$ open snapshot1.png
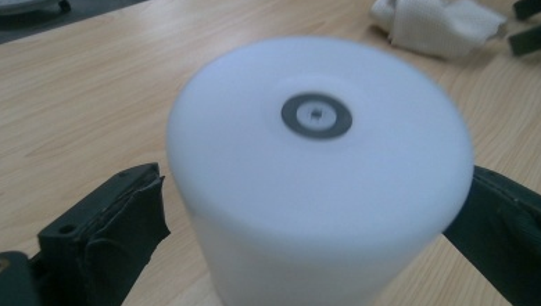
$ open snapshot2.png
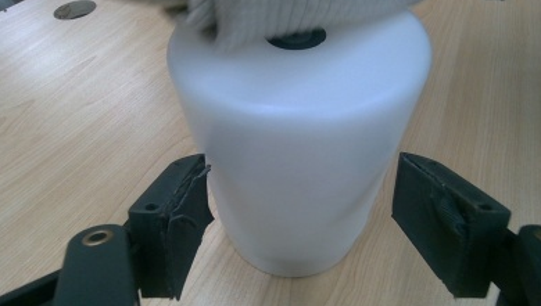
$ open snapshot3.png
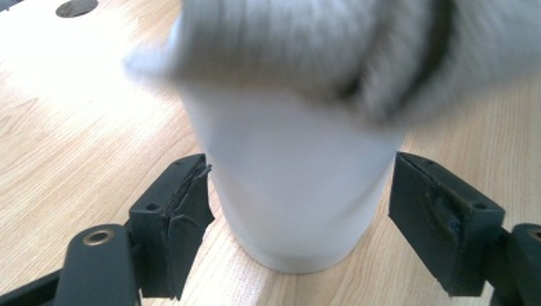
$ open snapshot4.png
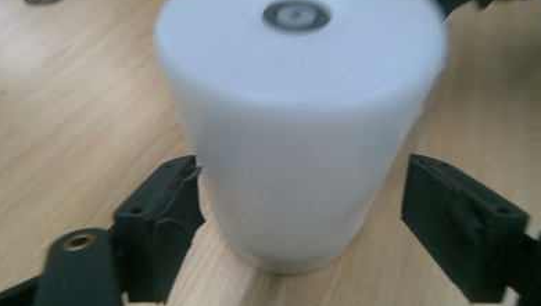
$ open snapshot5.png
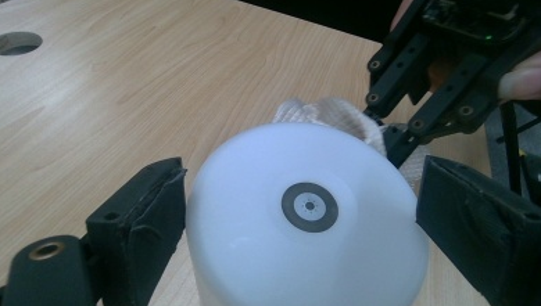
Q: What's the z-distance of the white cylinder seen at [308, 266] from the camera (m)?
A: Around 0.077 m.
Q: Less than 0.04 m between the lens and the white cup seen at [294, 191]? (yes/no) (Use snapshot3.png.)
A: No.
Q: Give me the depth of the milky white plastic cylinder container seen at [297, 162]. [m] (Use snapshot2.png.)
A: About 0.073 m from the camera.
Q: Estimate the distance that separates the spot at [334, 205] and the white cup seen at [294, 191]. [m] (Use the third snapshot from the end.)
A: 0.017 m or so.
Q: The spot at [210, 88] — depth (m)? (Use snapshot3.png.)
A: That's 0.064 m.
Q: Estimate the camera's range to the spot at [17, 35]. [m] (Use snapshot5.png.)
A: Estimated at 0.338 m.
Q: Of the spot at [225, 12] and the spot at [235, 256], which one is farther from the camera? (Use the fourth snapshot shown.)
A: The more distant is the spot at [235, 256].
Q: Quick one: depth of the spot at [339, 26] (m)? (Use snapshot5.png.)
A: About 0.517 m.
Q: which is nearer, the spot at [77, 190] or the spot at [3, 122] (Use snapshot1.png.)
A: The spot at [77, 190] sits closer.
